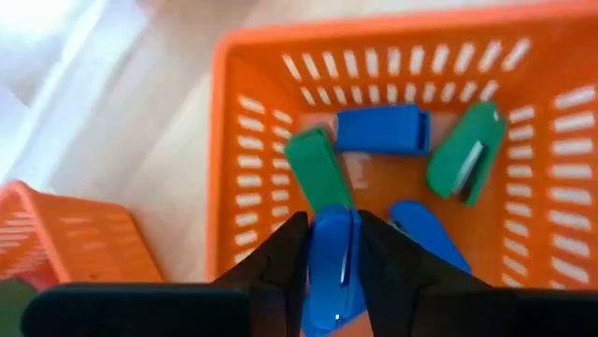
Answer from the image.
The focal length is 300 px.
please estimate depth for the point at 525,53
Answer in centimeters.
9.2 cm, roughly.
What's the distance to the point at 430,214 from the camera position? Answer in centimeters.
It's 11.4 cm away.
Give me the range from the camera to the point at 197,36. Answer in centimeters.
Depth: 16.4 cm.
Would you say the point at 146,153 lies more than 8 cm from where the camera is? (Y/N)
Y
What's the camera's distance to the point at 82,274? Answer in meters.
Approximately 0.122 m.
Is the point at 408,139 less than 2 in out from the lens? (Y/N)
N
